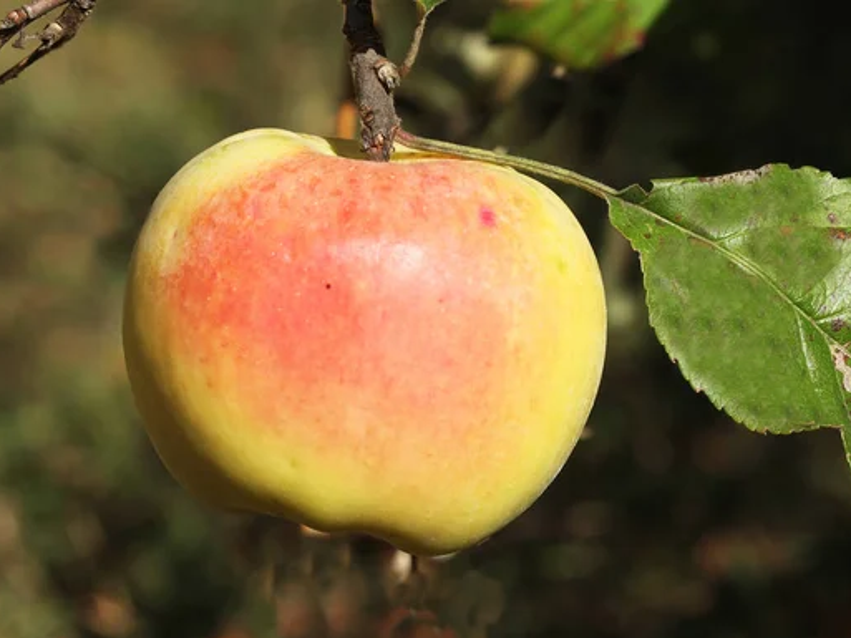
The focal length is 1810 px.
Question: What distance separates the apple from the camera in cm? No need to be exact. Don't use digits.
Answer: Twenty-seven centimetres

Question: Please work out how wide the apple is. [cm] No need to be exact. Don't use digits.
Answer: Seven centimetres

